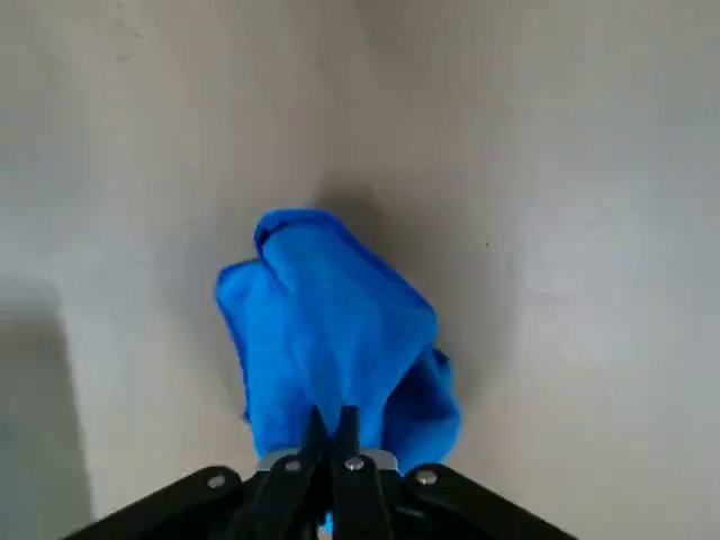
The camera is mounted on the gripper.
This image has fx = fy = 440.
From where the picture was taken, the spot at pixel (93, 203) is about 0.269 m away.
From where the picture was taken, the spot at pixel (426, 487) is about 0.099 m away.
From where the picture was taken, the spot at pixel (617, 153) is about 0.276 m away.
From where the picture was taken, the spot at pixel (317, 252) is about 0.189 m away.
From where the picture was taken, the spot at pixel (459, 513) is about 0.089 m away.
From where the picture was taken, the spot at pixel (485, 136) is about 0.271 m away.
